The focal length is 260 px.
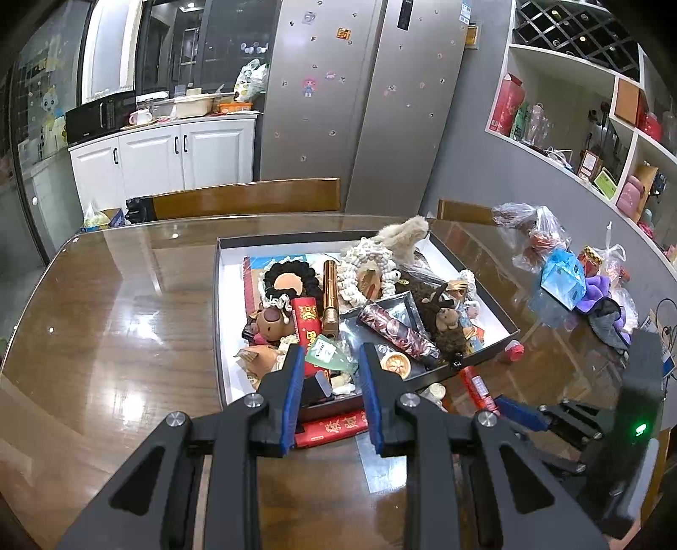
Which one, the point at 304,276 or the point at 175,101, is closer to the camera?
the point at 304,276

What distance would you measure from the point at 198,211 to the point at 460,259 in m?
0.512

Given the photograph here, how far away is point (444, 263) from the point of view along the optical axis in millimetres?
359

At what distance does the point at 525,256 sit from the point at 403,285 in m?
0.479

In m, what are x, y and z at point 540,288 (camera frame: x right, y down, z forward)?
(0.437, 0.010, 0.414)

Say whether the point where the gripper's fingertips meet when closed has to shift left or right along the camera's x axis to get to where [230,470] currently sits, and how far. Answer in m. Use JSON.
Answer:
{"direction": "left", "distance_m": 0.023}

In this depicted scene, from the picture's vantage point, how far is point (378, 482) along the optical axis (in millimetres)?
160

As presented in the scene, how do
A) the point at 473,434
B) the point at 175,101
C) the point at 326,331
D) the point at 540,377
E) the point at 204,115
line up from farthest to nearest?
1. the point at 204,115
2. the point at 175,101
3. the point at 540,377
4. the point at 326,331
5. the point at 473,434

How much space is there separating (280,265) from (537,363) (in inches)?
14.16

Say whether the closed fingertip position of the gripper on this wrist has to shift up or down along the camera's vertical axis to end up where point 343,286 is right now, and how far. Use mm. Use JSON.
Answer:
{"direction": "up", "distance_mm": 32}

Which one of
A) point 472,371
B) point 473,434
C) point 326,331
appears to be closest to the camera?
point 473,434

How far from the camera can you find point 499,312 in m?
0.274

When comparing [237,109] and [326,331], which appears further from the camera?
[237,109]

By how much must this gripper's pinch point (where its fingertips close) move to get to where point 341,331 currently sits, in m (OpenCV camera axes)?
(0.008, 0.004, 0.078)

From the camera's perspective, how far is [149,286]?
0.877ft

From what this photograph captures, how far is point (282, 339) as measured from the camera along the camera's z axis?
0.189 m

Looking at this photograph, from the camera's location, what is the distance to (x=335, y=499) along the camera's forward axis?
146 millimetres

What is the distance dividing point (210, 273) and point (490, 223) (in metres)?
0.786

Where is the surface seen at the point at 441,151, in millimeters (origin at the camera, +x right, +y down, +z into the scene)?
(610, -735, 1226)

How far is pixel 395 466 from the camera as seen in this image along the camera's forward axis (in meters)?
0.171

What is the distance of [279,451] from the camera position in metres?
0.062

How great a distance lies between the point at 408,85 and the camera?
91.0cm

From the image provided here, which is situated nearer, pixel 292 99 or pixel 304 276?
pixel 304 276

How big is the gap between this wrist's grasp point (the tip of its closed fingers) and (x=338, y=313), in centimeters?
6.4

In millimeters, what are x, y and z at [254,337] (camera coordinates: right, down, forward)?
(-65, 45, 206)

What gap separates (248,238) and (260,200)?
24.1 centimetres

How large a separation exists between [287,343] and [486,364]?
23.5 cm
